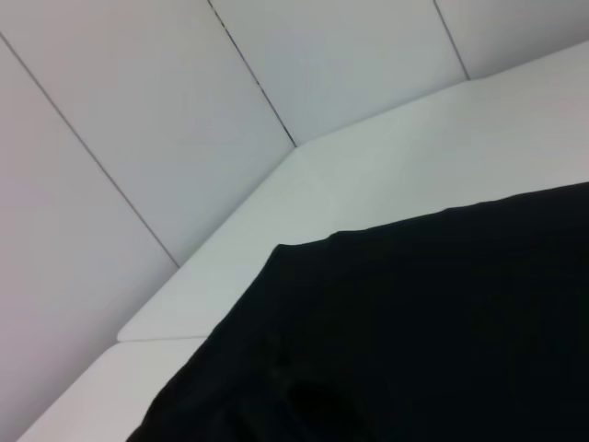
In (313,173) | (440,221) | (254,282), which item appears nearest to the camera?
(440,221)

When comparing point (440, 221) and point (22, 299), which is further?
point (22, 299)

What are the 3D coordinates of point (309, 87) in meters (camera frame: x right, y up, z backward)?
(0.020, 0.267, -1.105)

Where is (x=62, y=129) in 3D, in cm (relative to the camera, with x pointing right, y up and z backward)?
(-36.4, 14.3, -86.3)

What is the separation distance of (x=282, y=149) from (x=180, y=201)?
0.929 feet

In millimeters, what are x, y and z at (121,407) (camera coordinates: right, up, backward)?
(-203, -211, -643)

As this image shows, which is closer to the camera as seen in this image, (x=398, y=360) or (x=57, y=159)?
(x=398, y=360)

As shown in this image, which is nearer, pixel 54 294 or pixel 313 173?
pixel 54 294

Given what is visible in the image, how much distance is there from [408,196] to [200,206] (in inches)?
18.17

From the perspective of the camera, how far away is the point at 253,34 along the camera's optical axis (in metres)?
1.083

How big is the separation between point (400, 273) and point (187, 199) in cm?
56.2

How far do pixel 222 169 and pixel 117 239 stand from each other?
0.254 m

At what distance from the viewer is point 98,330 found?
0.880m

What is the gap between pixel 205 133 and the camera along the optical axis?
1.053 m

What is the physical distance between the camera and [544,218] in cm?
50.3

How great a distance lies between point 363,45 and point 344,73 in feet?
0.229

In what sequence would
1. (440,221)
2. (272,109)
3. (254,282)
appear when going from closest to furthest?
(440,221) → (254,282) → (272,109)

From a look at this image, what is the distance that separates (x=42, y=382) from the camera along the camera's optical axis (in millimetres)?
816

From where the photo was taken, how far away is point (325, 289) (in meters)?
0.606

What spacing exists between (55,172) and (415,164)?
0.536 metres

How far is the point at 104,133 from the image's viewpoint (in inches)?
35.86

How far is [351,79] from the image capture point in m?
1.051

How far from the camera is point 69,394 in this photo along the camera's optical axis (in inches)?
29.79
